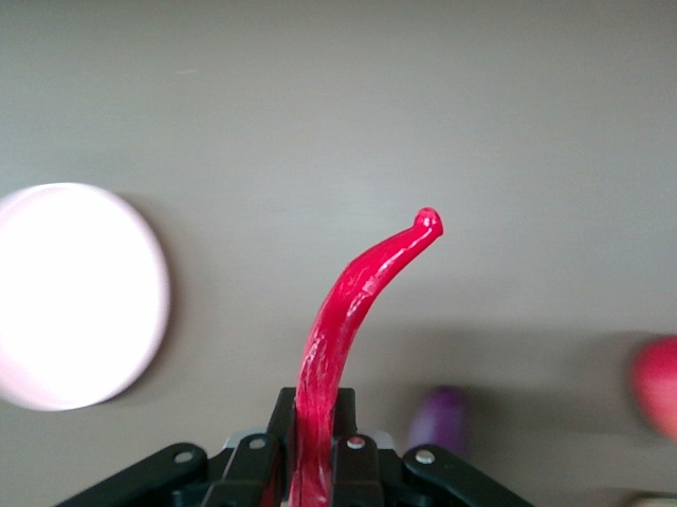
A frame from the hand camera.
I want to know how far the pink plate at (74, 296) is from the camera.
~14.5 inches
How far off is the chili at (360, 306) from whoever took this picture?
~5.4 inches
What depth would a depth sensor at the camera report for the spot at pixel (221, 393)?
~14.0 inches
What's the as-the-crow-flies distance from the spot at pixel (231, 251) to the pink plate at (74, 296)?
~6.0 inches
